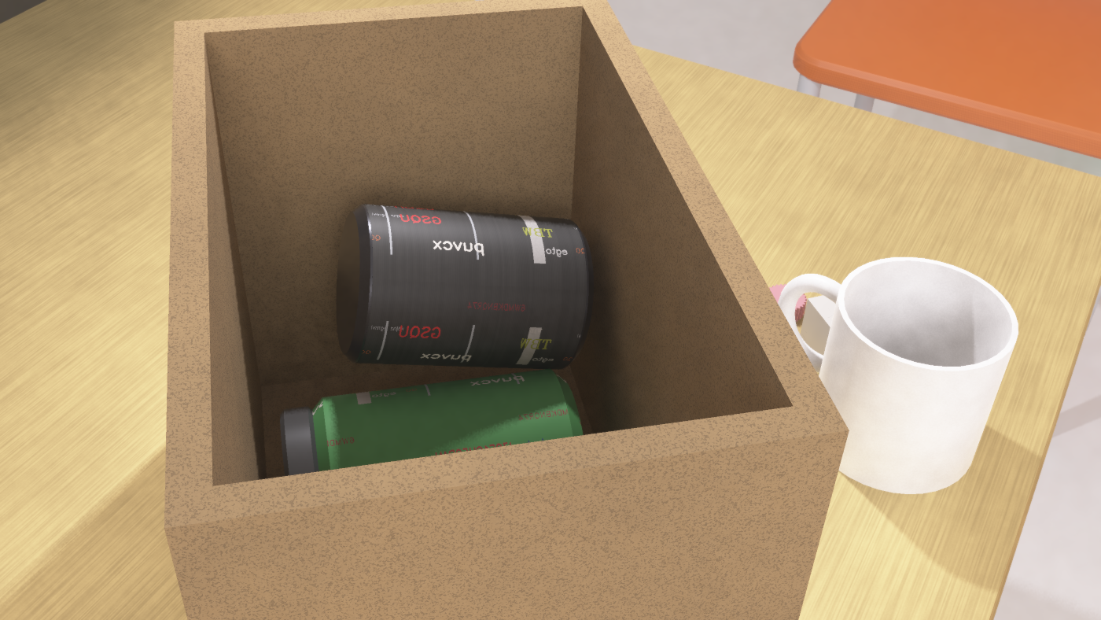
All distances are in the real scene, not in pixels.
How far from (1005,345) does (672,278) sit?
22.9cm

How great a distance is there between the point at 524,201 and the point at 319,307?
4.91 inches

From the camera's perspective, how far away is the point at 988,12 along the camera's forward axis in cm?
157.0

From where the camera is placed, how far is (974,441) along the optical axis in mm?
643

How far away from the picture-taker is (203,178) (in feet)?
1.521

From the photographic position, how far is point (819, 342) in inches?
28.35

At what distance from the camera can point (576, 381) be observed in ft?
2.297

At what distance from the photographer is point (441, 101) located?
60.0 centimetres

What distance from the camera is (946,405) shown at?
1.994 ft

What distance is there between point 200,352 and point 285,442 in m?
0.166

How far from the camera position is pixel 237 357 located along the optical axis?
522mm

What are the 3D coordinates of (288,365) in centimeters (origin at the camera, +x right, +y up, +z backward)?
(-14.5, -3.1, -68.5)

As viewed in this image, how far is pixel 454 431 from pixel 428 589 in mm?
182

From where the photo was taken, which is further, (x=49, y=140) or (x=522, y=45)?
(x=49, y=140)

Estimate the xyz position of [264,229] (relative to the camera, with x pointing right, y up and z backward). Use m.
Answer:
(-0.145, 0.041, -0.625)

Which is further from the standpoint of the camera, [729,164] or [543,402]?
[729,164]

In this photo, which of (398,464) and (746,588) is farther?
(746,588)
